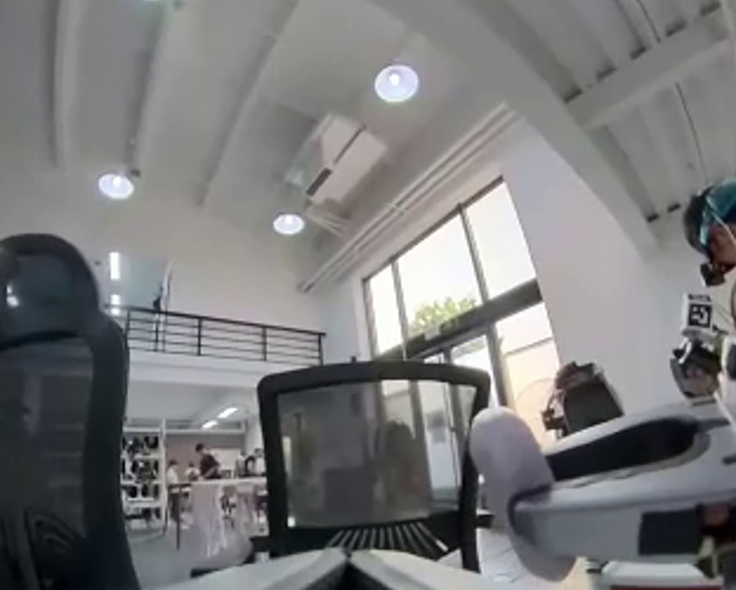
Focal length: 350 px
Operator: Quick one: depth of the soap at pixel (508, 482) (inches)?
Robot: That's 5.2 in.
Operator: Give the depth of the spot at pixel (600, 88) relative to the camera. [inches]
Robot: It's roughly 69.0 in from the lens.
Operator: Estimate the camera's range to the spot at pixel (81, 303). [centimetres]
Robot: I'd estimate 41.6 cm.
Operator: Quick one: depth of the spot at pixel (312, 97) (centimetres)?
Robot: 483.2 cm.
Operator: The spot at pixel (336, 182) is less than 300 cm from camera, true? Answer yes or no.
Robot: No.
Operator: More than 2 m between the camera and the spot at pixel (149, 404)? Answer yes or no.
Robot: Yes.
